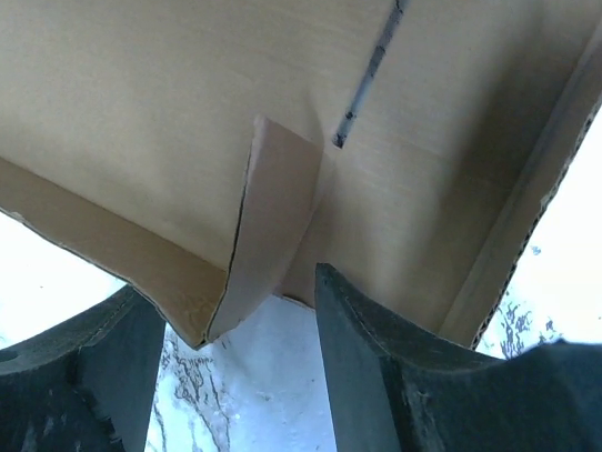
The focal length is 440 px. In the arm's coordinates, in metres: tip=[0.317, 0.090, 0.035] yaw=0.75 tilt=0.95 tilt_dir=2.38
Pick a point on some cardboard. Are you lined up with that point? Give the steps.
Cardboard: pixel (86, 86)
Where the gripper would land if lowered vertically: (244, 274)
Offset right in the image ≈ -0.069 m
Offset up in the image ≈ 0.078 m
Image right, in the arm's axes = (cos(yaw), sin(yaw)) = (cos(0.75), sin(0.75)) = (0.732, 0.682)
Image up, in the arm's axes = (-sin(yaw), cos(yaw)) = (-0.682, 0.732)
Move = offset right * image right + offset up * image up = -0.069 * (0.732, 0.682) + 0.078 * (-0.682, 0.732) = (-0.104, 0.010) m
New position = tip + move = (0.317, 0.090) + (-0.104, 0.010) = (0.213, 0.100) m
Length of the move = sqrt((-0.104)^2 + 0.010^2) = 0.104 m
Lined up (within 0.02 m)? 0.104 >= 0.02, so no
